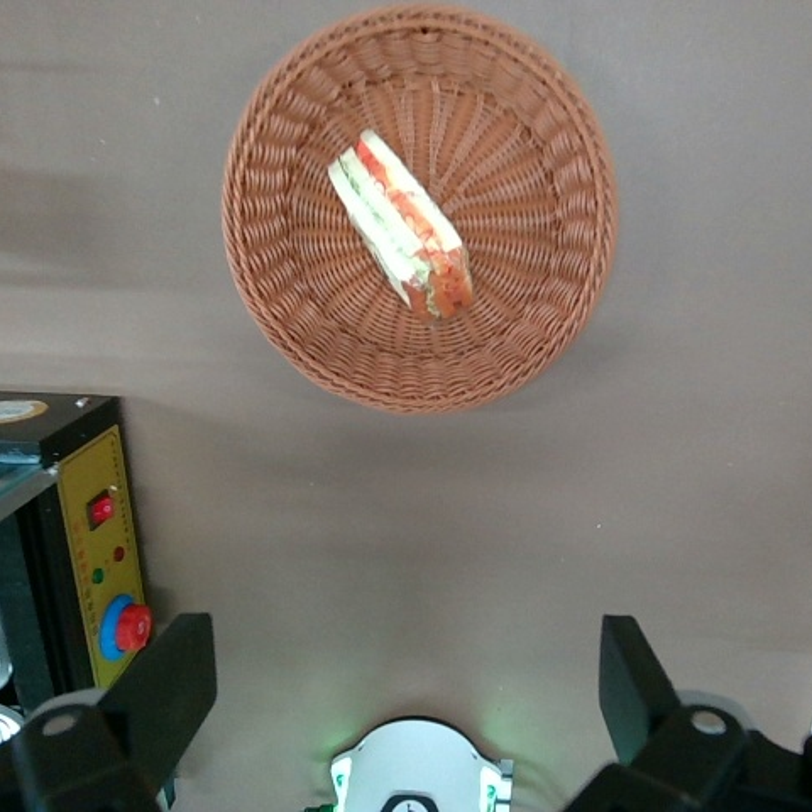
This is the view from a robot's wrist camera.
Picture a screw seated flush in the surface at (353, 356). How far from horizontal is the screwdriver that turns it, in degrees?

Approximately 32 deg.

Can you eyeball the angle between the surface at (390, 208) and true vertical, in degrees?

Approximately 42 deg.

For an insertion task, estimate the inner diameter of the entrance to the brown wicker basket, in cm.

Approximately 27 cm.

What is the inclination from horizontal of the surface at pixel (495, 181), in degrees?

Approximately 2 deg.

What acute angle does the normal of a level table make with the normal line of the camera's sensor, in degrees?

Approximately 20 deg.

